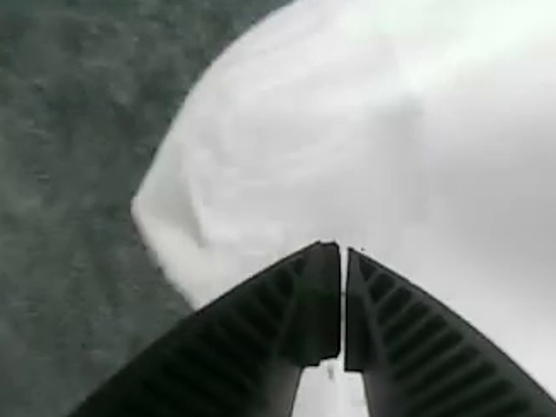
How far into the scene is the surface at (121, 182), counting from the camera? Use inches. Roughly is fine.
About 7 inches.
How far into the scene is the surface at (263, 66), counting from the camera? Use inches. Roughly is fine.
About 6 inches.
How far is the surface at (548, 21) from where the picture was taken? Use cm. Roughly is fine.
About 14 centimeters.
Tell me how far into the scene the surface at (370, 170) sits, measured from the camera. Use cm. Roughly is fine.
About 15 centimeters.
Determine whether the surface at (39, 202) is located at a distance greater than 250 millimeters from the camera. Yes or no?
No.
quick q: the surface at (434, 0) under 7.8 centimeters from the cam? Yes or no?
No.
